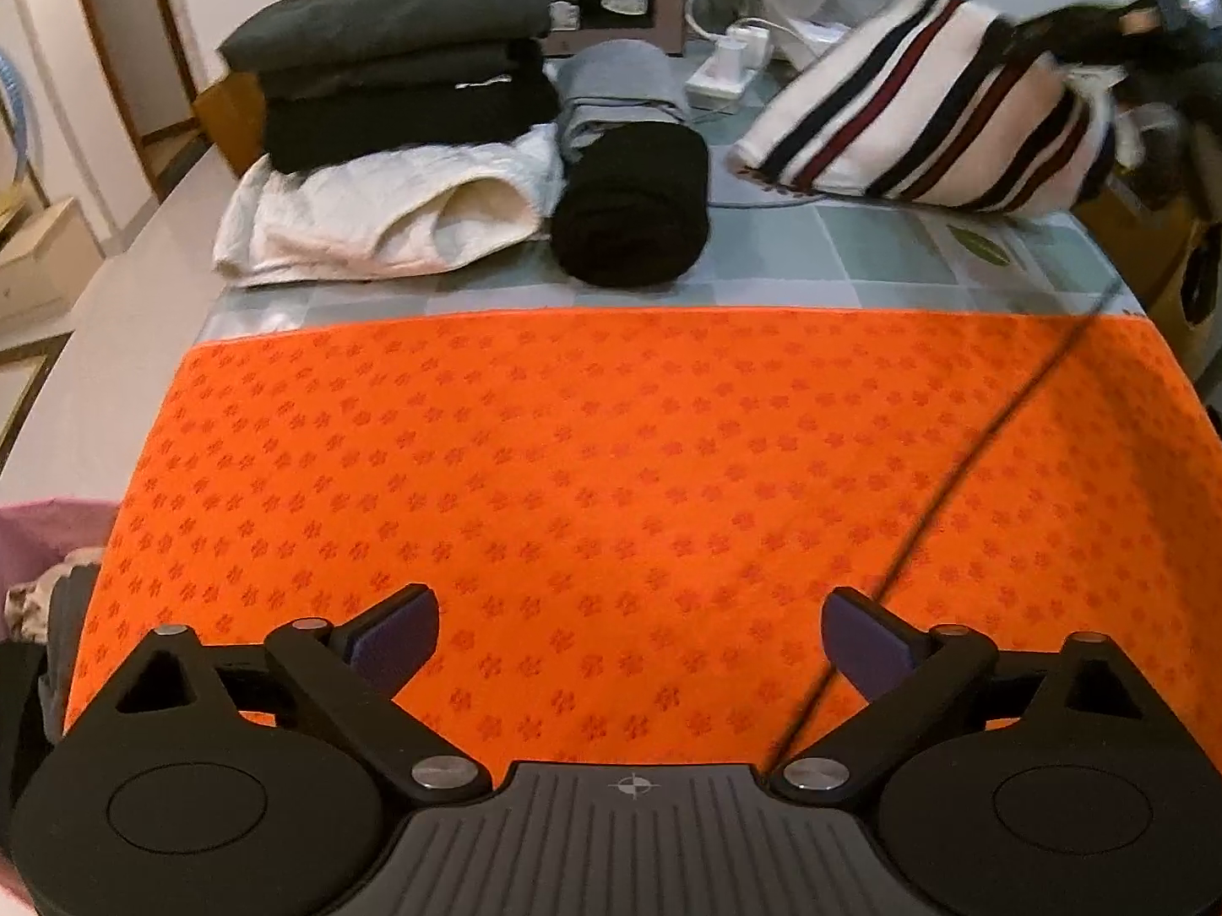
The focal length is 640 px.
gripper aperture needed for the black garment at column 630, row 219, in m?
Maybe 0.092 metres.
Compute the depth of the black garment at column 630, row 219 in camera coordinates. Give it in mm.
Approximately 373 millimetres.
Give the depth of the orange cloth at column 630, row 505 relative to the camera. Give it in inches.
12.5 inches or so.
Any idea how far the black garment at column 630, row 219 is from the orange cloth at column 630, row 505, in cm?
Somewhere around 17.7 centimetres.
